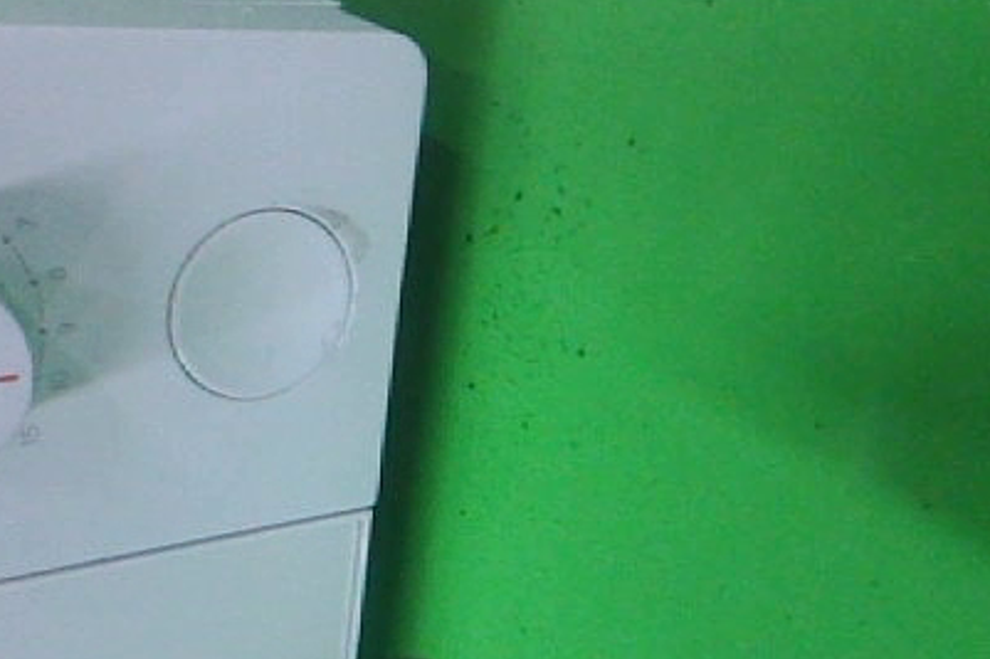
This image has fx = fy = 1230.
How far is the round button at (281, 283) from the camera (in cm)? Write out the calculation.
Physical span ≈ 3.5 cm
Edge pixels: (190, 374), (332, 233)
Span in the image = √((332 - 190)² + (374 - 233)²) = 200 px
Distance = focal length × physical span / span in the image = 1230 × 3.5 / 200 = 21.5 cm
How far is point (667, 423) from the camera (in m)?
0.188
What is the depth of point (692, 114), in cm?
18.0
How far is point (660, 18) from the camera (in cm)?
18.4
